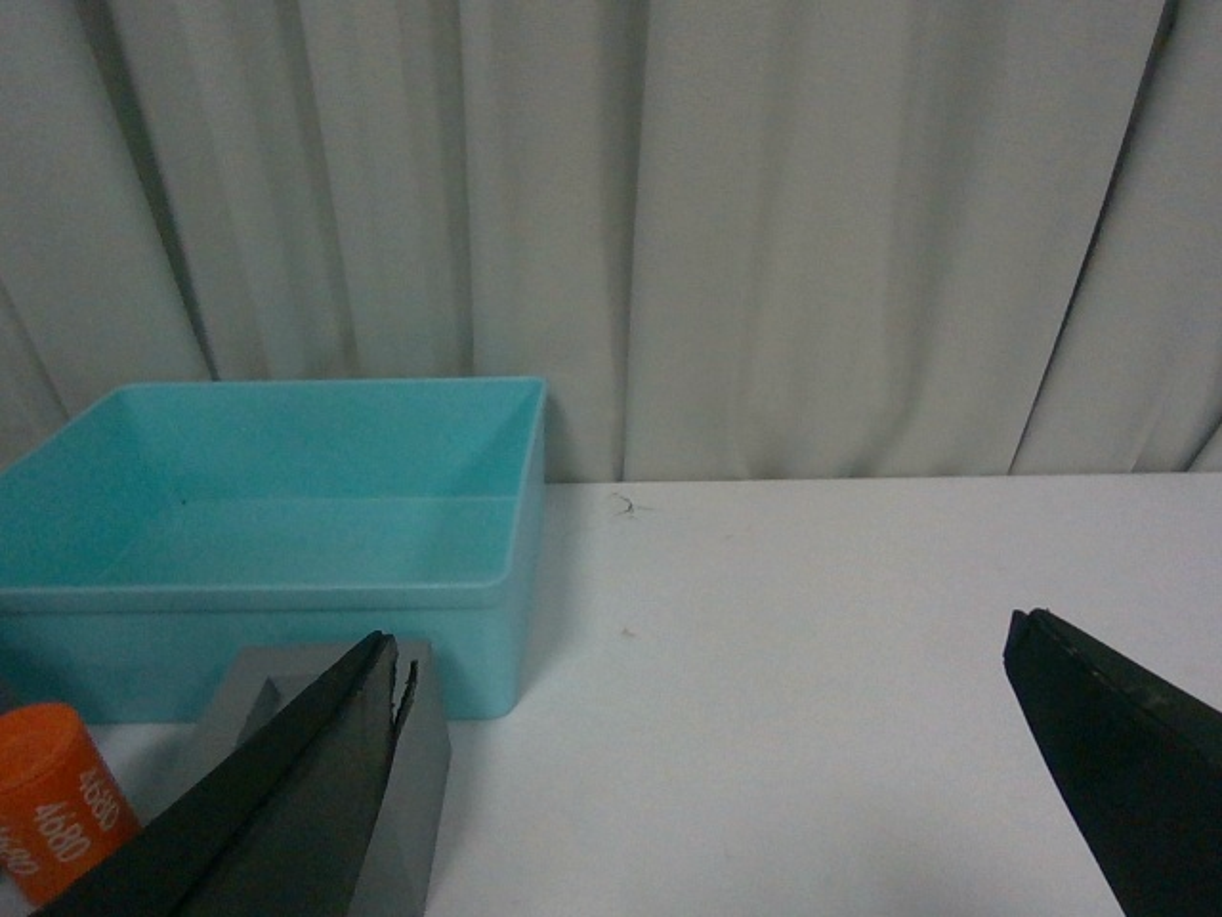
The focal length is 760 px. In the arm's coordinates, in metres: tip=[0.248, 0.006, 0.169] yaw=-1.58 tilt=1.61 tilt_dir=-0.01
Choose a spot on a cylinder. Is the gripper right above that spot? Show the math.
Cylinder: pixel (60, 795)
Going straight down, the gripper lands: below the picture
Error right in the picture ≈ -0.233 m
Error up in the picture ≈ 0.127 m
Picture right, in the arm's axes = (cos(yaw), sin(yaw)) = (cos(-1.58), sin(-1.58)) = (-0.009, -1.000)
Picture up, in the arm's axes = (-sin(yaw), cos(yaw)) = (1.000, -0.009)
Move = error right × picture right + error up × picture up = -0.233 × (-0.009, -1.000) + 0.127 × (1.000, -0.009) = (0.129, 0.232) m
New position = tip + move = (0.248, 0.006) + (0.129, 0.232) = (0.377, 0.238) m
Distance to move = √(0.129² + 0.232²) = 0.265 m
Lined up (within 0.02 m)? 0.265 ≥ 0.02, so no
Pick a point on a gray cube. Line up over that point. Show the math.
Gray cube: pixel (417, 765)
Going straight down, the gripper lands: below the picture
Error right in the picture ≈ -0.094 m
Error up in the picture ≈ 0.146 m
Picture right, in the arm's axes = (cos(yaw), sin(yaw)) = (cos(-1.58), sin(-1.58)) = (-0.009, -1.000)
Picture up, in the arm's axes = (-sin(yaw), cos(yaw)) = (1.000, -0.009)
Move = error right × picture right + error up × picture up = -0.094 × (-0.009, -1.000) + 0.146 × (1.000, -0.009) = (0.147, 0.093) m
New position = tip + move = (0.248, 0.006) + (0.147, 0.093) = (0.395, 0.099) m
Distance to move = √(0.147² + 0.093²) = 0.174 m
Lined up before the move (within 0.02 m)? 0.174 ≥ 0.02, so no
